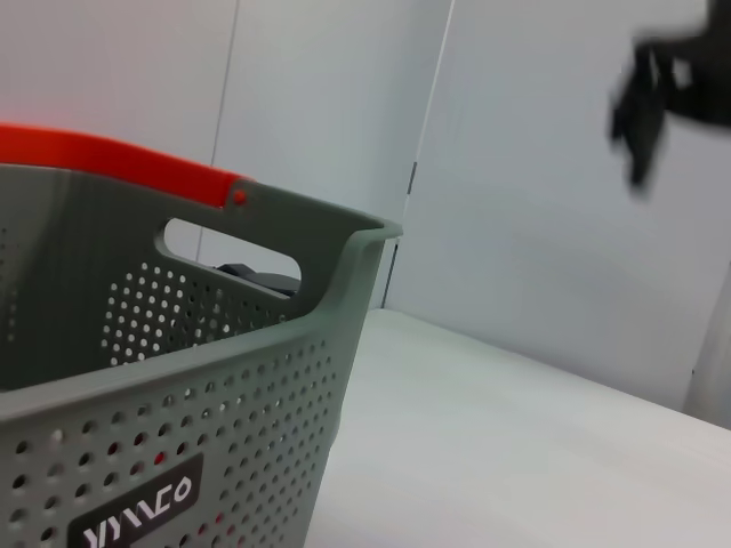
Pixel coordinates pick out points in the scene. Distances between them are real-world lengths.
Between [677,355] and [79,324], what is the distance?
671 millimetres

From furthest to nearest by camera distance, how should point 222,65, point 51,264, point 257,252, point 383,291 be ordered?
point 383,291 > point 257,252 > point 222,65 > point 51,264

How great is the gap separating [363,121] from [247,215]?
0.384 meters

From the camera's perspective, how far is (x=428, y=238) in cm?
92.4

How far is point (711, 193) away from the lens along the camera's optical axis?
793 mm

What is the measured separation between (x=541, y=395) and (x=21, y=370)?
0.511 m

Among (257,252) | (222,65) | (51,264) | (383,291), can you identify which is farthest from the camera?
(383,291)

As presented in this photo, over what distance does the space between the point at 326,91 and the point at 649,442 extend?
0.468m

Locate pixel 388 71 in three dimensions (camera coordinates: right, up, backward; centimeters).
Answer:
(3.5, 23.5, -79.0)

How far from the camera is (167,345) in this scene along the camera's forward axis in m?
0.453

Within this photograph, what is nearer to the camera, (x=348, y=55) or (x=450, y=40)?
(x=348, y=55)

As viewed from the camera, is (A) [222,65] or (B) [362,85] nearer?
(A) [222,65]

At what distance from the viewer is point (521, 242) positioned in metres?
0.879

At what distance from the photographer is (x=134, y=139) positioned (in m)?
0.509

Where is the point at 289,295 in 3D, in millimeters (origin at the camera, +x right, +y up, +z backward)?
(-45, -11, -454)

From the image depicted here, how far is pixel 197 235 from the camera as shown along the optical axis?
0.600 metres

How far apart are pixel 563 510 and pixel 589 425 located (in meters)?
0.205

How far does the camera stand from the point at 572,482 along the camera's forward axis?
1.826 feet

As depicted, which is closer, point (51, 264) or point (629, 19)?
point (51, 264)

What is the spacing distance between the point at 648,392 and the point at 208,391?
0.734 metres

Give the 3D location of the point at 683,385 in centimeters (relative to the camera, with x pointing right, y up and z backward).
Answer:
(38.5, -12.6, -83.1)

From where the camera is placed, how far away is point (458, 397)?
2.246 ft

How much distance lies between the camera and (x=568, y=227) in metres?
0.856
